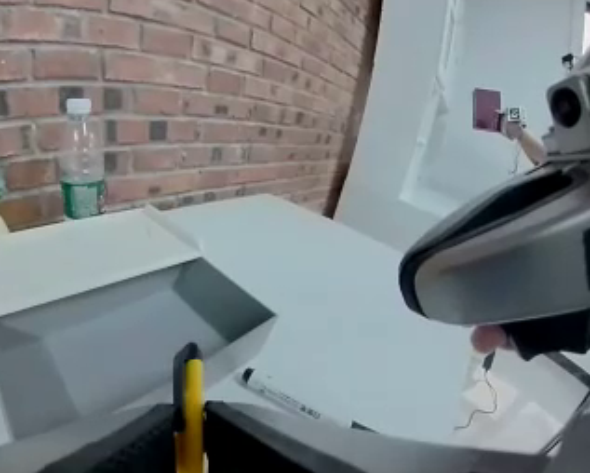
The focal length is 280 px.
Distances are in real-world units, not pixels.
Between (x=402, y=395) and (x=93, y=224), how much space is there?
0.422 m

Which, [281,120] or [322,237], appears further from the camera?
[281,120]

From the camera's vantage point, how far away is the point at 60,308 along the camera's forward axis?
19.4cm

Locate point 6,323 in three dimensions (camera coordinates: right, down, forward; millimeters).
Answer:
(-238, 74, 147)

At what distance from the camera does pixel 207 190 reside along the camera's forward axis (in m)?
0.699

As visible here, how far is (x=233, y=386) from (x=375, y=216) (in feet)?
3.757

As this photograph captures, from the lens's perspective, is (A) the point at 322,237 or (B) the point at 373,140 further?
(B) the point at 373,140

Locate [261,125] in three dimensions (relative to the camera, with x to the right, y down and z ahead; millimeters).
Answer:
(-81, -313, 784)

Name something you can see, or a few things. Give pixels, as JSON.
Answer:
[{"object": "clear plastic water bottle", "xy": [77, 161]}]

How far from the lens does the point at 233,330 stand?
29.0cm

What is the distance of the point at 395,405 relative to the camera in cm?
28.7

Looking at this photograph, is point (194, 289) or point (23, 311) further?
point (194, 289)

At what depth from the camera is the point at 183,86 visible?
519 mm

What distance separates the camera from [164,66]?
46.3 cm

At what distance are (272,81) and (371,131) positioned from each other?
0.586m

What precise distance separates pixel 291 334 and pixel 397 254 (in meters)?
0.430

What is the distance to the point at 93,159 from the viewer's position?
308 mm

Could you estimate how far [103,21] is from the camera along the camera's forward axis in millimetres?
330
